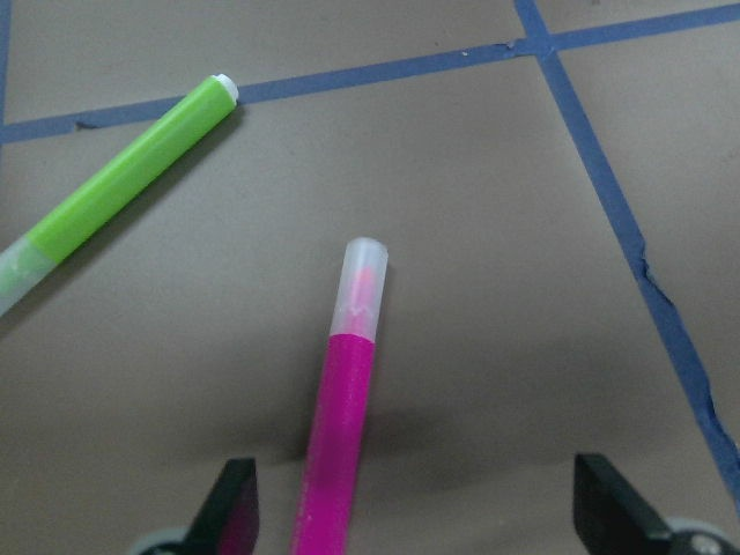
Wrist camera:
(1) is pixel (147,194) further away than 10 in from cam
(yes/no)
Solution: no
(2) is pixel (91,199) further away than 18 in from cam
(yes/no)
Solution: no
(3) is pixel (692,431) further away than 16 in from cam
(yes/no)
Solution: no
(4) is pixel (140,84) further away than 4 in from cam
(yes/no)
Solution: yes
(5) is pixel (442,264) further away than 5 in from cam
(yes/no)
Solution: yes
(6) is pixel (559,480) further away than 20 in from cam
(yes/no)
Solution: no
